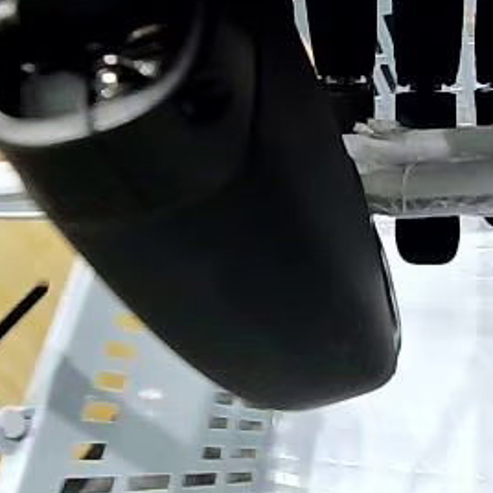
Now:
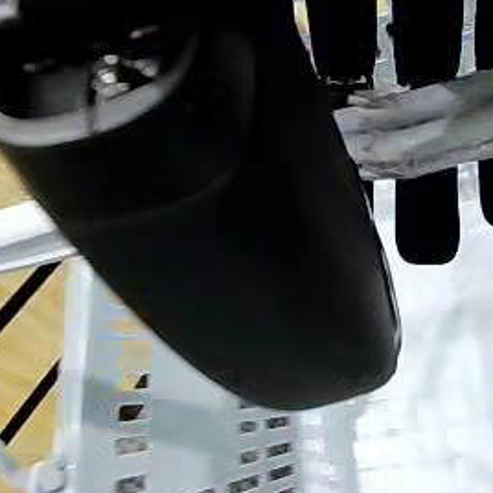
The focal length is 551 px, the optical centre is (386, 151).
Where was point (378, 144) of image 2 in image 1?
moved
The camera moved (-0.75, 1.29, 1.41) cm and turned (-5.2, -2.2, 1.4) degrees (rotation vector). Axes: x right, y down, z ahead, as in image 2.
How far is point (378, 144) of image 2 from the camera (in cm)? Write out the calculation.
Match in image 1: it moved, so can't triangulate
Depth ≈ 8.7 cm
